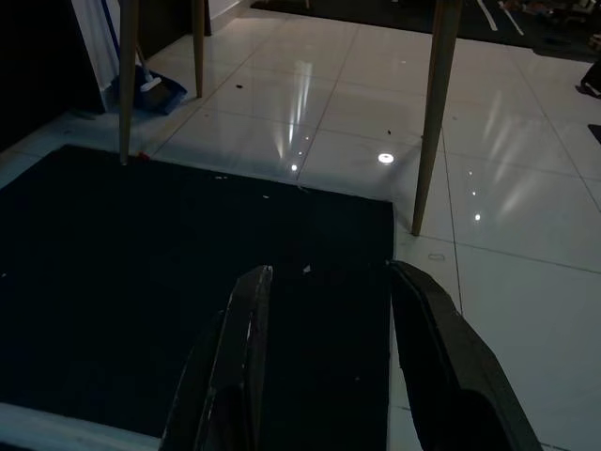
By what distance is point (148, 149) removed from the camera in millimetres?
1511

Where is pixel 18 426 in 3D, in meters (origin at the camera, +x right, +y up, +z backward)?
(-0.570, -0.417, -0.778)

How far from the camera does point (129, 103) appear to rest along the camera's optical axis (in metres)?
1.300

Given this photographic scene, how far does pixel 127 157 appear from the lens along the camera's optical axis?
1.424 metres

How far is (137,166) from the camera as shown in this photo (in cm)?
142.0

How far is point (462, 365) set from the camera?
0.070 metres

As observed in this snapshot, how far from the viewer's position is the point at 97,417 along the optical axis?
0.794m

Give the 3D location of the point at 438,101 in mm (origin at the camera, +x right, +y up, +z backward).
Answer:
(366, 314, -1019)

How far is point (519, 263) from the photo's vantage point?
1178 mm

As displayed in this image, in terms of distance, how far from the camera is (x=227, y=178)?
4.604 ft

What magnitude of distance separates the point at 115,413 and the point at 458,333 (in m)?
0.920

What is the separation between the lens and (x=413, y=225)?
1.236 meters

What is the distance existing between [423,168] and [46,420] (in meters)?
1.096

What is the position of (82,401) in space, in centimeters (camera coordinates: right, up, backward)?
(-46.4, -38.7, -81.3)
